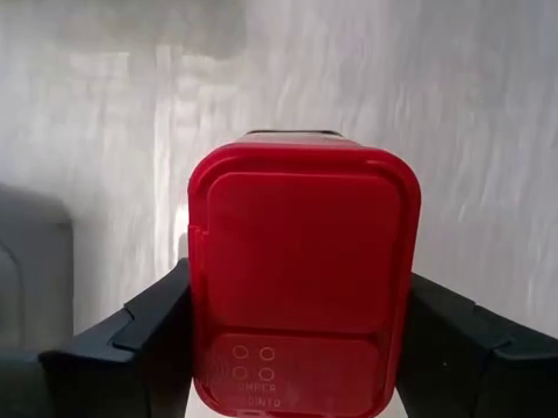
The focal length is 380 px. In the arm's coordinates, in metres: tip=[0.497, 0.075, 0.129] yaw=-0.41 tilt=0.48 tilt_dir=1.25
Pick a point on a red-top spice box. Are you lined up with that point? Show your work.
Red-top spice box: pixel (303, 273)
Going straight down, the gripper lands at: (284, 279)
Error right in the image ≈ 0.003 m
Error up in the image ≈ 0.003 m
Image right, in the arm's axes = (cos(yaw), sin(yaw)) = (cos(-0.41), sin(-0.41)) = (0.917, -0.399)
Image up, in the arm's axes = (-sin(yaw), cos(yaw)) = (0.399, 0.917)
Move = error right · image right + error up · image up = 0.003 · (0.917, -0.399) + 0.003 · (0.399, 0.917) = (0.004, 0.002) m
Target = tip + move = (0.497, 0.075) + (0.004, 0.002) = (0.501, 0.077) m
Length of the move = √(0.004² + 0.002²) = 0.004 m
Lined up (within 0.02 m)? 0.004 < 0.02, so yes
